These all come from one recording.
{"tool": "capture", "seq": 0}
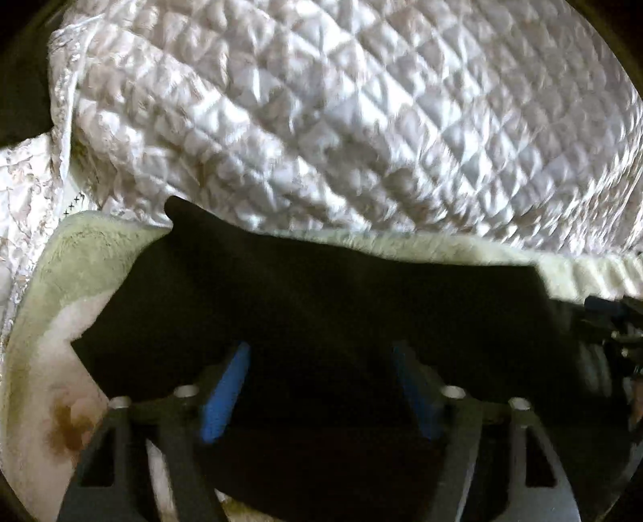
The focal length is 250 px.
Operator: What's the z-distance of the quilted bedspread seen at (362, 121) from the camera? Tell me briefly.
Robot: Depth: 0.145 m.
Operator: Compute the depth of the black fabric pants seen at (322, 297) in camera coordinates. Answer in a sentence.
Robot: The camera is 0.118 m from the black fabric pants seen at (322, 297).
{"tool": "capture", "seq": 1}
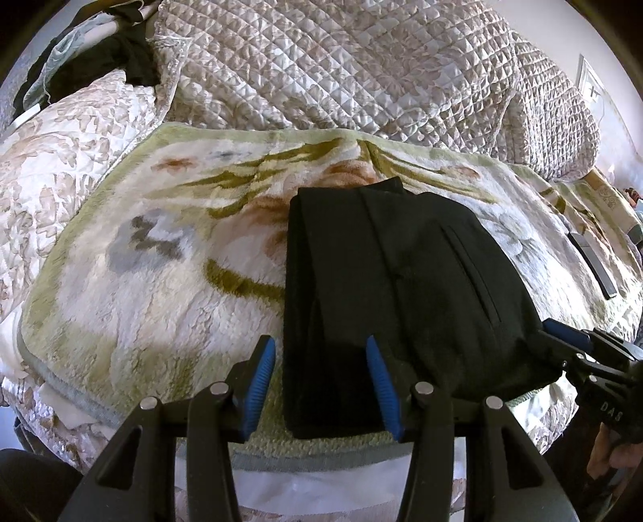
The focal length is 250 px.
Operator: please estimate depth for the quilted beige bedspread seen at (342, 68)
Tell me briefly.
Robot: Roughly 0.362 m.
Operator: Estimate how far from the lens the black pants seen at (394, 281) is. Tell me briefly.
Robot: Approximately 0.148 m.
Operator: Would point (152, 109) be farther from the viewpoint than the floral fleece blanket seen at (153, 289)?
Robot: Yes
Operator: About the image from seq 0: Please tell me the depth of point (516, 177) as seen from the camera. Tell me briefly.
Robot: About 0.165 m.
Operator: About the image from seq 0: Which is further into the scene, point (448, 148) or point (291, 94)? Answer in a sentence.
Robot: Point (448, 148) is further.
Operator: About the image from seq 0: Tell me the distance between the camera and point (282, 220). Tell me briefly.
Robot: 0.191 m or so.
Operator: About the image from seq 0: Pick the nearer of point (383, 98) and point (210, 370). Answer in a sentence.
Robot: Point (210, 370) is in front.
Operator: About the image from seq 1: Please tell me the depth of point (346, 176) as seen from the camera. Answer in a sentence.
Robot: Point (346, 176) sits about 0.270 m away.
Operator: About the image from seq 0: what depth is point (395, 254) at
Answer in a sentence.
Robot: The depth is 0.166 m.
